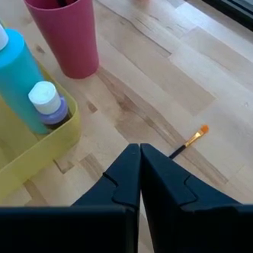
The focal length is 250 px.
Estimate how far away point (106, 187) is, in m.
0.068
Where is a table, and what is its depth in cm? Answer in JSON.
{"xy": [129, 93], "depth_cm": 35.1}
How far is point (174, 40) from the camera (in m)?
0.393
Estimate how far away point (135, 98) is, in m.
0.346
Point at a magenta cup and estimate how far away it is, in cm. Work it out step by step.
Location: (62, 24)
Opposite edges: (40, 30), (95, 24)
Size in pixels = √((95 − 40)² + (30 − 24)²) = 55 px
Actual size ≈ 6.6 cm
Depth = focal length × actual size ÷ size in pixels = 250 × 6.6 ÷ 55 = 30.0 cm
